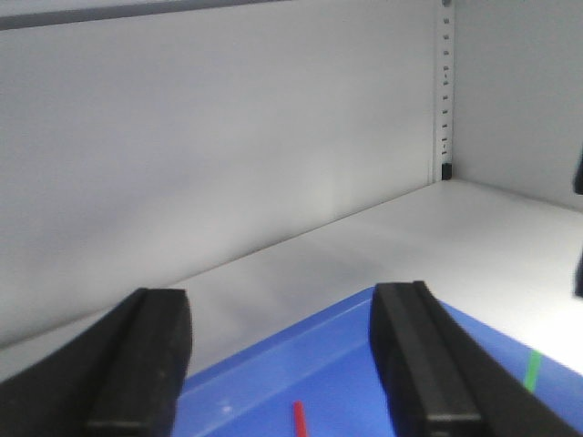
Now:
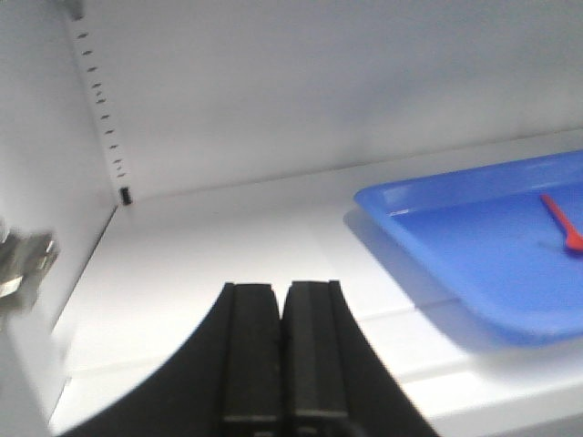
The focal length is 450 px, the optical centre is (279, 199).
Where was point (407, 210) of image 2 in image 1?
out of view
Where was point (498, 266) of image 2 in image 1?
out of view
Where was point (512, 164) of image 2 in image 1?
[243, 357]
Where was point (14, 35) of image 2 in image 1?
out of view
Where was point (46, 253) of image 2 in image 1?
out of view
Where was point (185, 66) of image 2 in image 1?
out of view
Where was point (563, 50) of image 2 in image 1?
[315, 130]
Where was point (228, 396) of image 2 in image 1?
on the gripper
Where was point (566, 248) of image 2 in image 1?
out of view
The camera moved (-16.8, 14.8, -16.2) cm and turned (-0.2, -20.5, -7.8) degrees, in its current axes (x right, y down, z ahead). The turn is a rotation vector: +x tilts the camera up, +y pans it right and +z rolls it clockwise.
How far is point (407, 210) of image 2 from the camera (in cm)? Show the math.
In image 1: out of view, so can't triangulate
Depth by eye ≈ 44.5 cm
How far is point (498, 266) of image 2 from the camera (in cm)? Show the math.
In image 1: out of view, so can't triangulate
Depth by eye ≈ 33.7 cm
